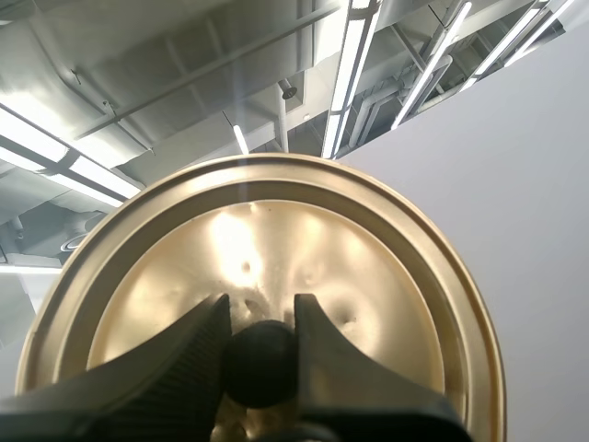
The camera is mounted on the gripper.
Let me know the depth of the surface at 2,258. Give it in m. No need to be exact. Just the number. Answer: 2.4
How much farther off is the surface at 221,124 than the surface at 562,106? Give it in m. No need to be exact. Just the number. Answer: 2.5
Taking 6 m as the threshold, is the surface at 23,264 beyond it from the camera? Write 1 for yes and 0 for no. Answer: 0
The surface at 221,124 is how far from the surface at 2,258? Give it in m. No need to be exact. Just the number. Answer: 1.8
